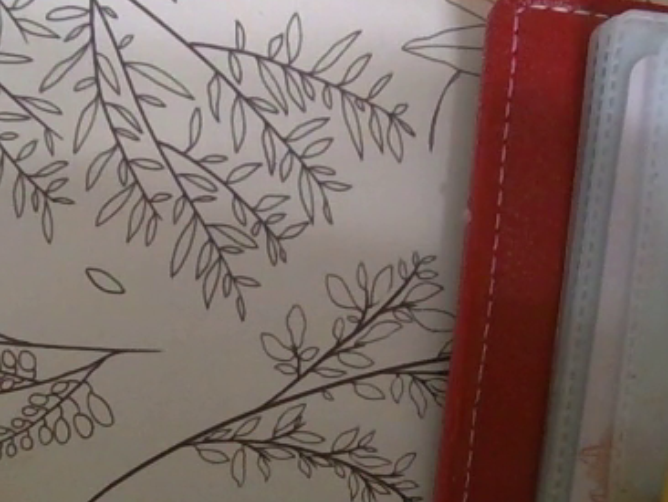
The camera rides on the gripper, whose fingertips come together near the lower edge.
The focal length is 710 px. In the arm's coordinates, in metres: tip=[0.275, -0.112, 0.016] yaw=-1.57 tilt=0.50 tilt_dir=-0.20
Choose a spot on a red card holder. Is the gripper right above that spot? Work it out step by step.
Red card holder: pixel (542, 26)
Going straight down, the gripper lands at: (300, 480)
Offset right in the picture ≈ 0.033 m
Offset up in the picture ≈ 0.061 m
Picture right, in the arm's axes = (cos(yaw), sin(yaw)) = (cos(-1.57), sin(-1.57)) = (0.001, -1.000)
Picture up, in the arm's axes = (-sin(yaw), cos(yaw)) = (1.000, 0.001)
Move = offset right × picture right + offset up × picture up = 0.033 × (0.001, -1.000) + 0.061 × (1.000, 0.001) = (0.061, -0.033) m
Goal = tip + move = (0.275, -0.112) + (0.061, -0.033) = (0.336, -0.145) m
Length of the move = √(0.061² + (-0.033)²) = 0.069 m
Lined up (within 0.02 m)? 0.069 ≥ 0.02, so no
